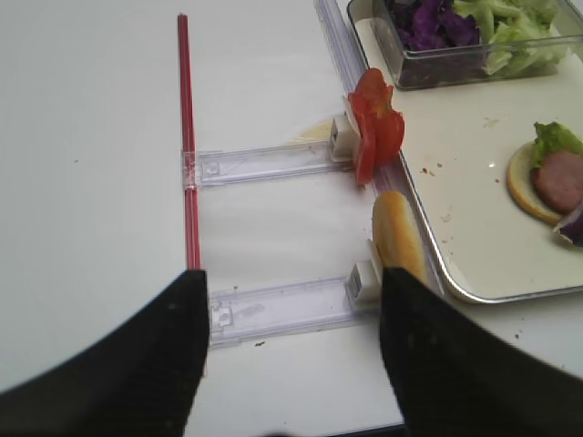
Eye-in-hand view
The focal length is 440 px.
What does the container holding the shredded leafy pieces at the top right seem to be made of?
It seems to be made of clear plastic.

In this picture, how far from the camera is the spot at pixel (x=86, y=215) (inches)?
13.7

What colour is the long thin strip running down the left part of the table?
The long thin strip is red.

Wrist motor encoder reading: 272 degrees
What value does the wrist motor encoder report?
The wrist motor encoder reports 272 degrees.

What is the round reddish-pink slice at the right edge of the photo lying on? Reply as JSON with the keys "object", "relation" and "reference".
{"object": "round reddish-pink slice", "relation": "on", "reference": "round tan bread-like piece"}

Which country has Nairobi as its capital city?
Kenya

